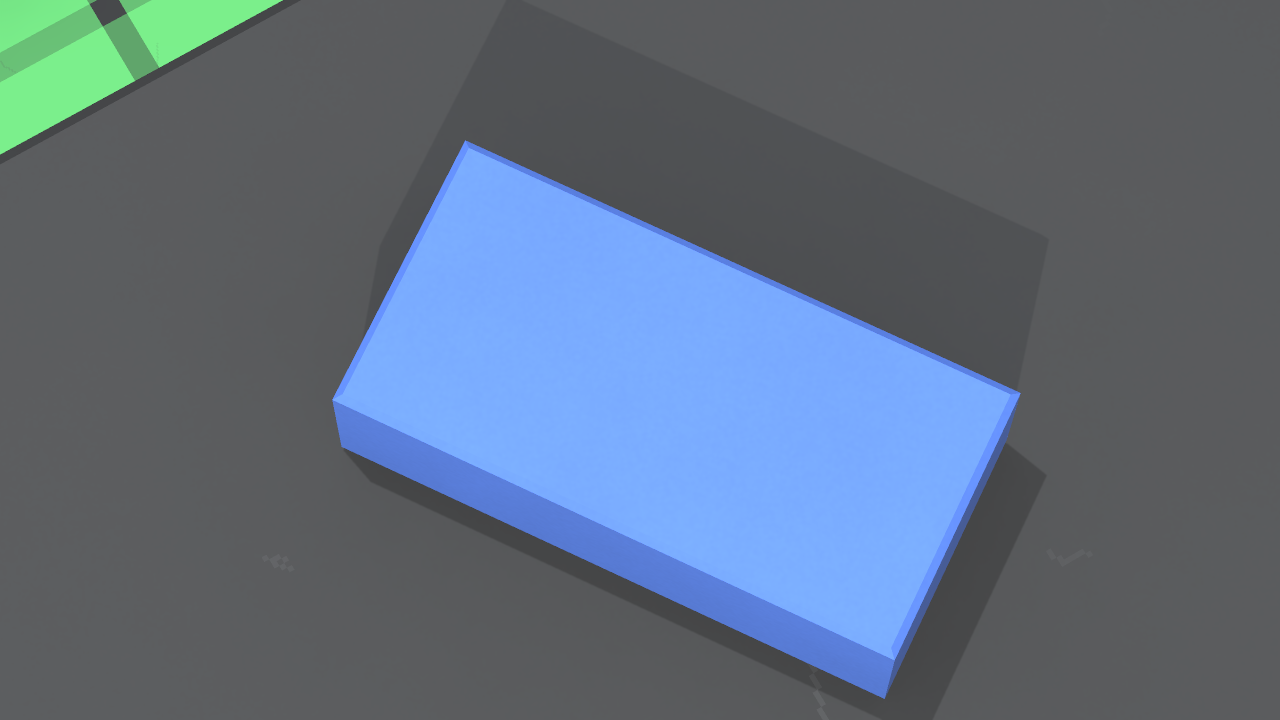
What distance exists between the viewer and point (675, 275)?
63.9 cm

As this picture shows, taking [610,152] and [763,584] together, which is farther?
[610,152]

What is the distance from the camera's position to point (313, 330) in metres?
0.66

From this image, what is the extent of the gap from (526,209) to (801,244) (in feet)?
0.15

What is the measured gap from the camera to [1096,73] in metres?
0.67

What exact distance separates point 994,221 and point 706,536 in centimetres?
7.0

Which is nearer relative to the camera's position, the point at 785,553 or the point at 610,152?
the point at 785,553

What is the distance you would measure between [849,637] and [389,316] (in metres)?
0.07

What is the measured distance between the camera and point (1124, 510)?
0.66m

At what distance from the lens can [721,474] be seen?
0.63 m

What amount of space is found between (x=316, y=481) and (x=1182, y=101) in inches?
5.14

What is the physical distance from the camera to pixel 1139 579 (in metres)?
0.65

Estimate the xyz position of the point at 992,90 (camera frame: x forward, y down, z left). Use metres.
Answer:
(0.673, -0.037, -0.049)

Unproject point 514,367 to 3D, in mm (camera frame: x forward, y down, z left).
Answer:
(635, 1, 16)

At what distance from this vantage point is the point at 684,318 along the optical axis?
2.090 feet

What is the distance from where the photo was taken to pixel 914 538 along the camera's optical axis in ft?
2.06
